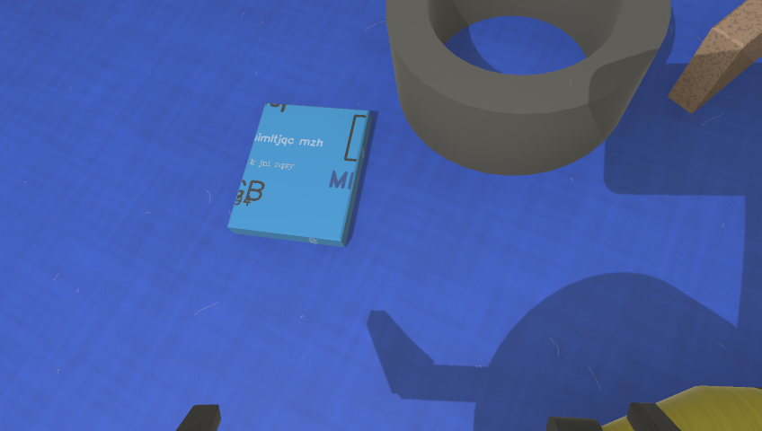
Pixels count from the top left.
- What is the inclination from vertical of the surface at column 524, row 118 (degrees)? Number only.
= 1
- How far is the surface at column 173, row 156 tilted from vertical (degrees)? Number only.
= 90
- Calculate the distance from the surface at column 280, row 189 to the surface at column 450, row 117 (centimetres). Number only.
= 8.2
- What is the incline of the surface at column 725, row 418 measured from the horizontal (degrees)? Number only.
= 44
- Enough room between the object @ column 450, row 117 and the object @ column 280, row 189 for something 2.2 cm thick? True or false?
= false
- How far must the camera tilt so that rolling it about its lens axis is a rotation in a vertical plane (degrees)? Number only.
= 66
